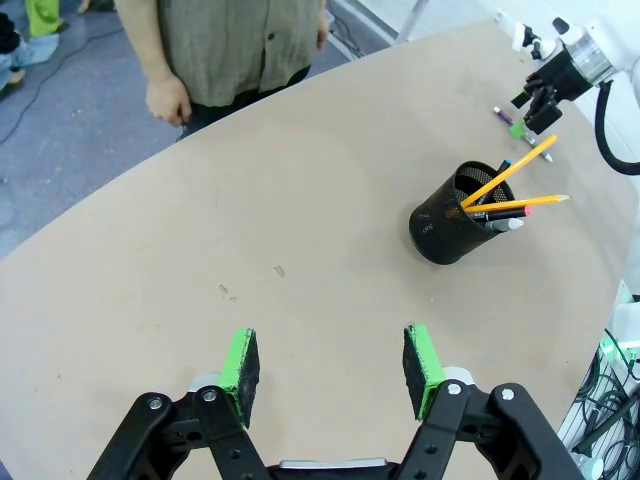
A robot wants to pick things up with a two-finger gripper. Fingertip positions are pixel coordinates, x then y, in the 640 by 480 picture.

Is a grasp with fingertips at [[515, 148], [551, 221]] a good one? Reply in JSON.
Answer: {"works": true}

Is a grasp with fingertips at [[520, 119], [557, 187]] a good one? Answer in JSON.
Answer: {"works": false, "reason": "off_balance"}

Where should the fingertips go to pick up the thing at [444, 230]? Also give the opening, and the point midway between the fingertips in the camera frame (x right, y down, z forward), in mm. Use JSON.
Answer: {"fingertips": [[447, 171], [502, 239]], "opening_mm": 90, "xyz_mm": [160, -40, 346]}

